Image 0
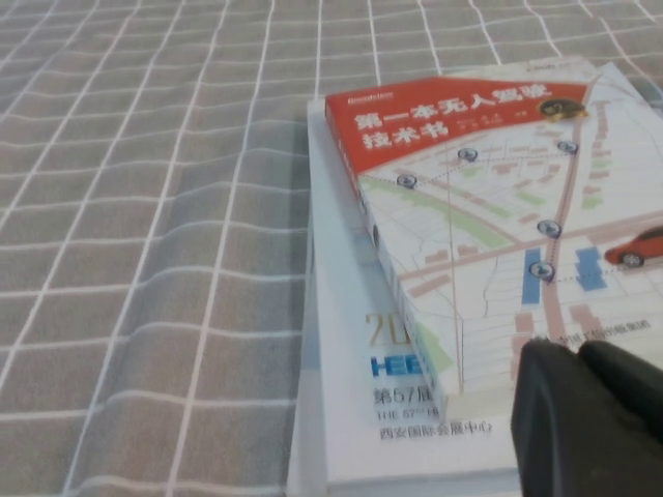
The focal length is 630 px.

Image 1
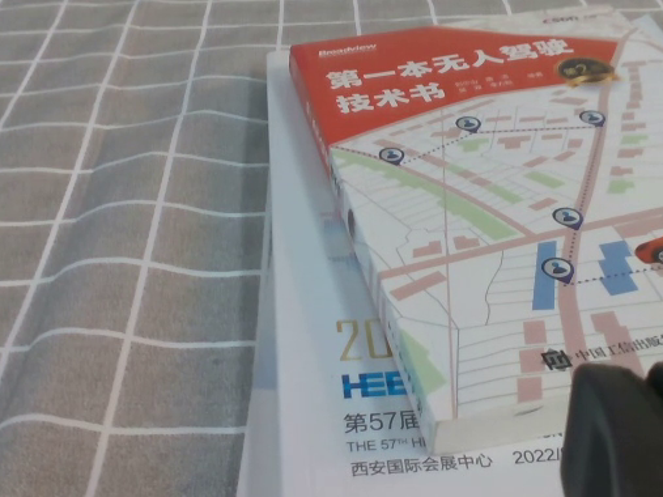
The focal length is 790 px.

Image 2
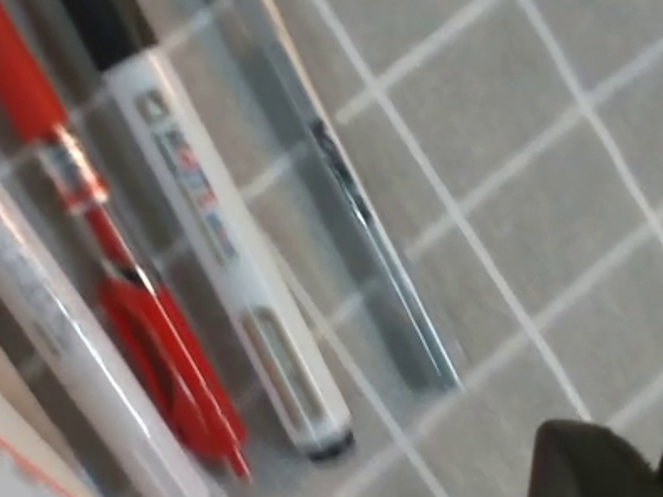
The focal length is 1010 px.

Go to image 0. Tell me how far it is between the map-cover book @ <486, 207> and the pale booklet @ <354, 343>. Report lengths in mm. 97 mm
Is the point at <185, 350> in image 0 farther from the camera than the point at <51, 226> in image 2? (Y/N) Y
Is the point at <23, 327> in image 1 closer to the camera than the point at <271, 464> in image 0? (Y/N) N
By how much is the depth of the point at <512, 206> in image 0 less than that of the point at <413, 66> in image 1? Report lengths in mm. 77 mm
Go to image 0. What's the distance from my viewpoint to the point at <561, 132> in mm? 347 mm
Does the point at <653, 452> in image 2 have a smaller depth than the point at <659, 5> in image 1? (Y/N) Y
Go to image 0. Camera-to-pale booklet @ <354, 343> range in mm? 269 mm
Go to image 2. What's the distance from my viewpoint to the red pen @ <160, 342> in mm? 237 mm
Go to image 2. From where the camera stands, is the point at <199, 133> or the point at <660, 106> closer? the point at <199, 133>
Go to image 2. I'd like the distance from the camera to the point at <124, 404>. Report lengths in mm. 233 mm
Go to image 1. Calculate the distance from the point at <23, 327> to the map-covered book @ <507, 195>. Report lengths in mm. 192 mm
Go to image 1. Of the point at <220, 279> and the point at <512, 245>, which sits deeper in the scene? the point at <220, 279>
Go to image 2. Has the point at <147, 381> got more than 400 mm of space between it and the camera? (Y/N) N
